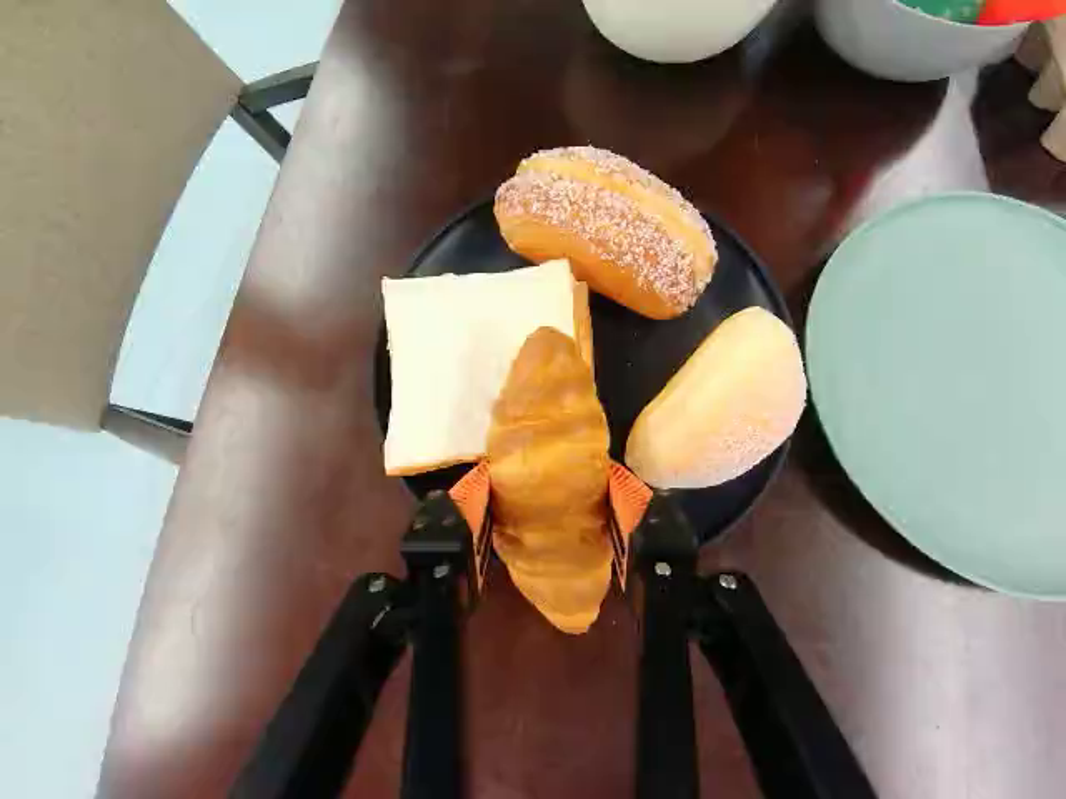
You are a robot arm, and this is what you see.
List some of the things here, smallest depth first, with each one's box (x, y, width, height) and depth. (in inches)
- yellow bread bun: [486, 328, 127, 306]; 6.5 in
- sugar-coated bread roll: [625, 306, 181, 182]; 7.6 in
- sugar-coated bread roll: [495, 146, 221, 174]; 8.3 in
- white bread slice: [381, 260, 200, 214]; 8.6 in
- light green plate: [806, 193, 260, 406]; 9.8 in
- black plate: [375, 200, 416, 343]; 10.1 in
- white bowl: [816, 0, 210, 82]; 10.4 in
- white bowl: [583, 0, 193, 63]; 10.7 in

